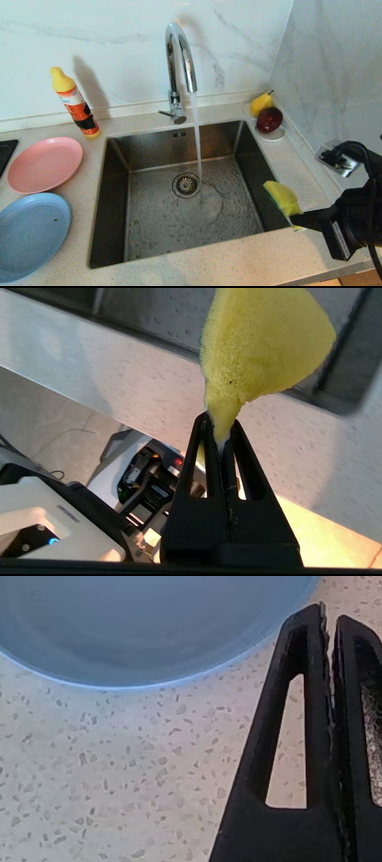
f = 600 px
- Looking at this photo, what's the depth of the point at column 216, row 619 (centimetres)? Leave out the unit.
= 31.6
- What's the camera depth reading for the point at column 237, row 709 (centimetres)? Leave out the unit.
= 29.6
- Looking at this photo, what's the depth of the point at column 215, row 705 (centimetres)? Leave out the unit.
= 29.8
